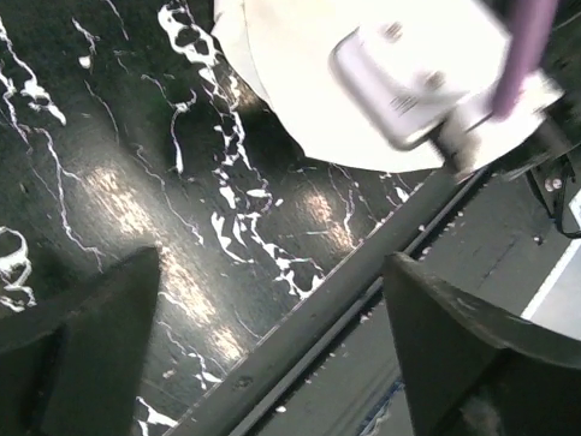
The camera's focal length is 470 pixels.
Tell me which of the spot at column 546, row 274 and the spot at column 13, row 342 sits nearer to the lens.
=> The spot at column 13, row 342.
Figure out whether the spot at column 503, row 12 or the spot at column 467, row 107 is nearer the camera.
=> The spot at column 467, row 107.
How far from the camera would you say the spot at column 160, row 374 is?
=> 26.9 cm.
Give the depth of the spot at column 374, row 428 relative to the camera.
=> 34.1 cm.
What's the distance from my viewpoint to the spot at column 515, row 303?
=> 42.1 cm.
Next, the distance between the spot at column 546, row 274 and the spot at column 13, row 342.
=> 47.0 cm.
Length of the straight line joining the spot at column 467, row 107 and the spot at column 160, row 374?
=> 21.9 cm.
